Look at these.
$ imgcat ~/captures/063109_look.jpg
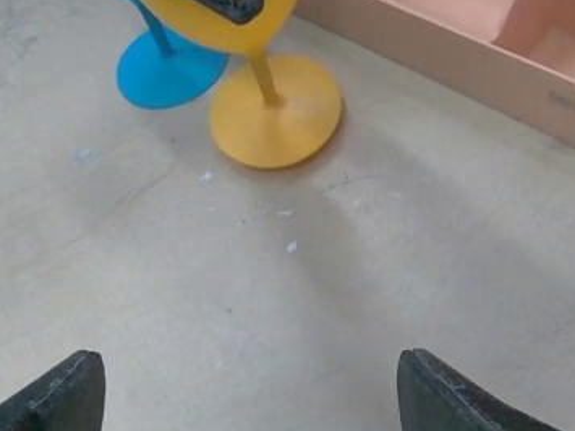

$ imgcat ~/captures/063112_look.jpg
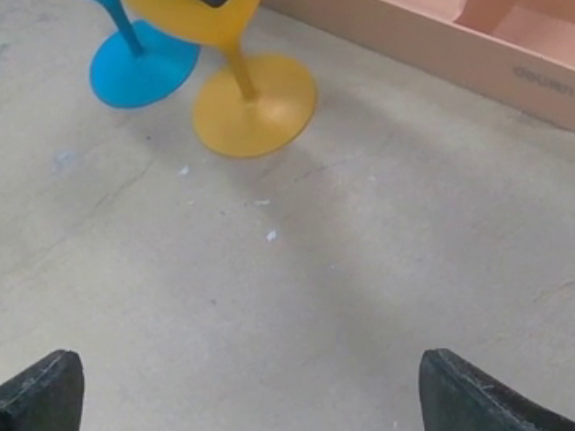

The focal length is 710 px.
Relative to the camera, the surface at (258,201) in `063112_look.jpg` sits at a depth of 38.4 cm.
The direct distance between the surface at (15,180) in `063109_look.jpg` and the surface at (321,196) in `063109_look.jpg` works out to 19.5 cm.
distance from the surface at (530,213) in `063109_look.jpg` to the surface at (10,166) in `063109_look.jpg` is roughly 30.8 cm
